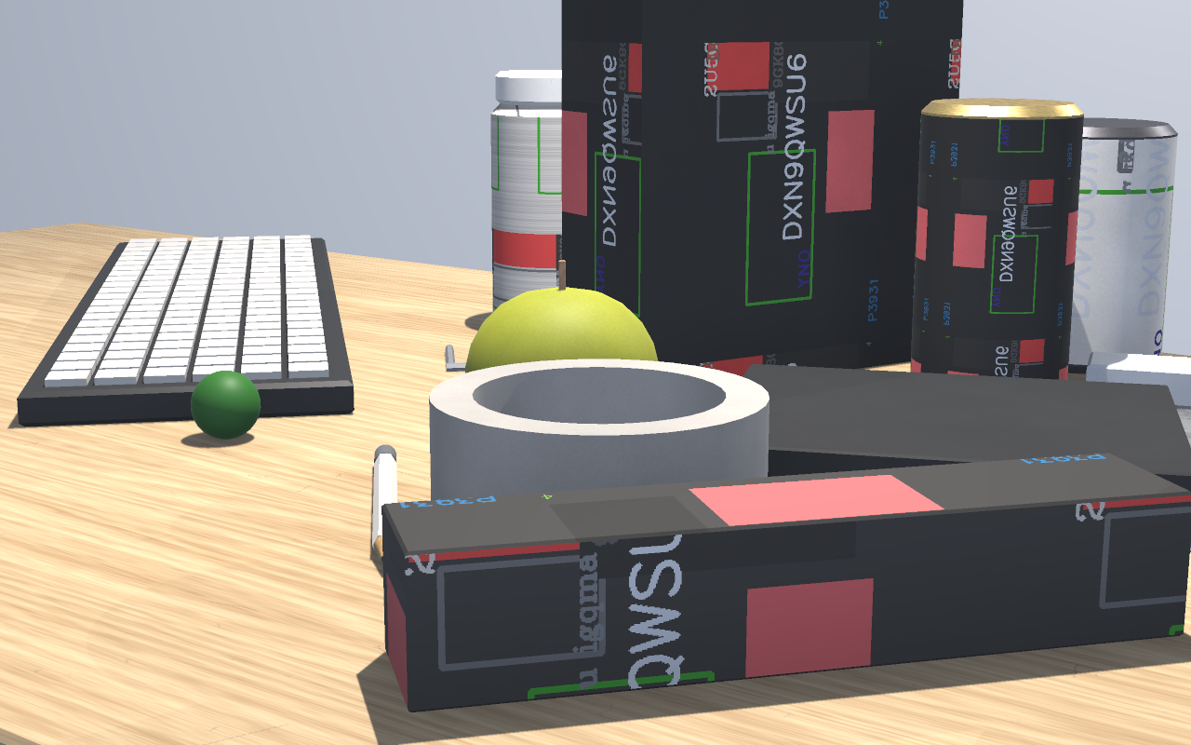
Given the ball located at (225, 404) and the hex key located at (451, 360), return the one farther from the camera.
the hex key
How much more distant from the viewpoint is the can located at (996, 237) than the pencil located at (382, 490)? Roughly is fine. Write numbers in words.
thirteen centimetres
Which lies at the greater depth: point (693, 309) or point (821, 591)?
point (693, 309)
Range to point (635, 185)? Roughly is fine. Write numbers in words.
seventy centimetres
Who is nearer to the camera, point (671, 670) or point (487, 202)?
point (671, 670)
